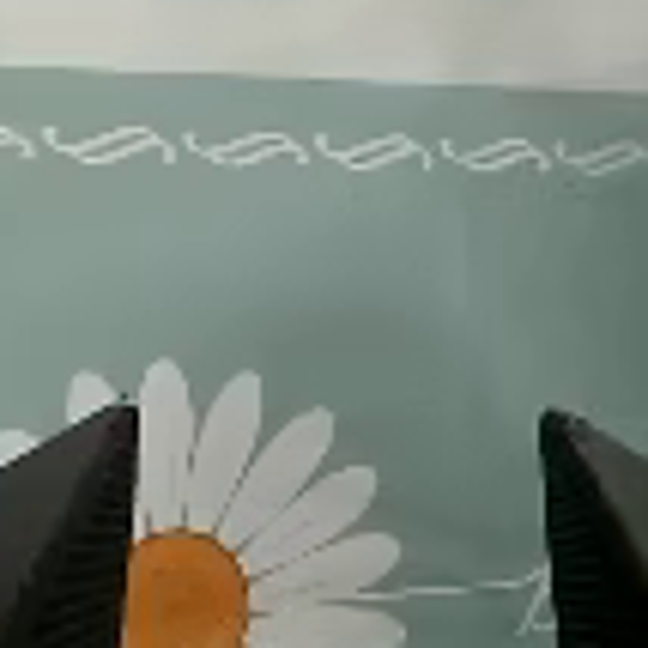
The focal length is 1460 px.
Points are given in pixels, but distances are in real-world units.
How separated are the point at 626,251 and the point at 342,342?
3.43 inches

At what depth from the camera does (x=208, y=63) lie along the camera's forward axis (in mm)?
360

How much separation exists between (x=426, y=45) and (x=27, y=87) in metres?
0.10

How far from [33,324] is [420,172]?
0.351ft

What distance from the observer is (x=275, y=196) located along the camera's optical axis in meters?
0.36

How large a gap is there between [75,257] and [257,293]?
46 mm

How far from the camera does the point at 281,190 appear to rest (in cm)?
36.6

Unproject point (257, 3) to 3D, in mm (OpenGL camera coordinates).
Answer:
(-17, 81, -364)

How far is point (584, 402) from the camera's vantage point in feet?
1.29

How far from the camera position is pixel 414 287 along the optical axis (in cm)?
37.8

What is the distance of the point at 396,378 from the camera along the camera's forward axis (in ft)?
1.23

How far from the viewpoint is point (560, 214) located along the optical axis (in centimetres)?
39.2

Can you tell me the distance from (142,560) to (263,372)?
5.4cm

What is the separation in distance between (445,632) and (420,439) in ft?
0.16

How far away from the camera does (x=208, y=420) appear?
359 mm

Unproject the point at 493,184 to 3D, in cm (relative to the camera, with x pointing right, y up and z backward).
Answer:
(4.5, 3.7, -38.5)

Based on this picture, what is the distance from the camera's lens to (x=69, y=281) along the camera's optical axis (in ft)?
1.14

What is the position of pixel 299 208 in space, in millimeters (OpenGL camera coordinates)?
(-6, 29, -367)
